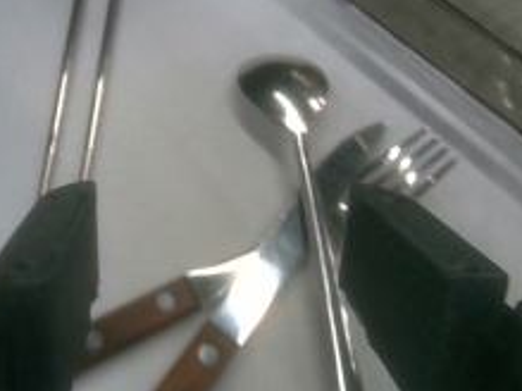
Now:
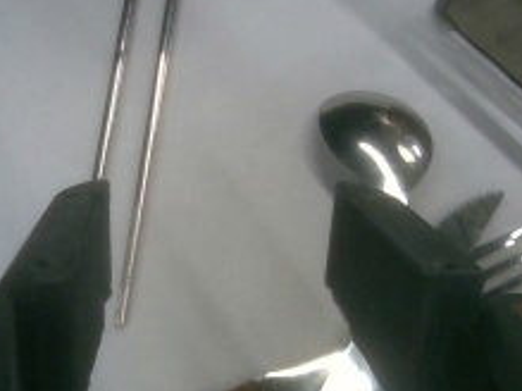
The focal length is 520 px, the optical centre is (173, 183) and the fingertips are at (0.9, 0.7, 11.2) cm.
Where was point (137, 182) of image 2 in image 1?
[87, 132]
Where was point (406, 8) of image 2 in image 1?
out of view
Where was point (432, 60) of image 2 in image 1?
[333, 27]
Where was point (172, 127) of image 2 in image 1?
[117, 89]
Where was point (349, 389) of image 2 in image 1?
[259, 282]
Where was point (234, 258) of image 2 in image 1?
[170, 186]
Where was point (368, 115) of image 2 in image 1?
[280, 72]
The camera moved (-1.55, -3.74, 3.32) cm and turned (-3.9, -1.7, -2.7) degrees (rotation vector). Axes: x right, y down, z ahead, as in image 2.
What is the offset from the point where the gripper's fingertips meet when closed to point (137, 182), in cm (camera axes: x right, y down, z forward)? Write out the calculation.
Same point in image 1: (87, 132)
Lens distortion: small
Without the rotation = (87, 132) rotated by (3.9, 1.7, 2.7) degrees = (105, 93)
Disparity in y = 93 - 182 = -89 px
Pixels from centre = 93 - 183 = -90 px
Depth = (focal length * move down - pixels from centre * move ahead) / disparity = (520 * (-3.74) - (-90) * 3.32) / (-89) = (-1944.8 - (-298.8)) / (-89) = -1646 / (-89) = 18.5 cm
Right of the camera = (x - centre x) * depth / focal length = (137 - 173) * 18.5 / 520 = -1.3 cm
Down from the camera = (y - centre y) * depth / focal length = (182 - 183) * 18.5 / 520 = 0.0 cm
Offset = (right, down, depth) - fingertips = (-1.3, 0.0, 18.5) - (0.9, 0.7, 11.2) = (-2.2, -0.7, 7.3) cm
Would the fingertips close on that exact spot? no
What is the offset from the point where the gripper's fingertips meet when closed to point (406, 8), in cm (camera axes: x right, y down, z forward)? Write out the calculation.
Same point in image 1: out of view, so can't triangulate
Estimated depth ~ 21.3 cm
Right of the camera = (x - centre x) * depth / focal length = (406 - 173) * 21.3 / 520 = 9.5 cm
Down from the camera = (y - centre y) * depth / focal length = (8 - 183) * 21.3 / 520 = -7.2 cm
Offset = (right, down, depth) - fingertips = (9.5, -7.2, 21.3) - (0.9, 0.7, 11.2) = (8.6, -7.9, 10.1) cm
Would the fingertips close on that exact spot? no
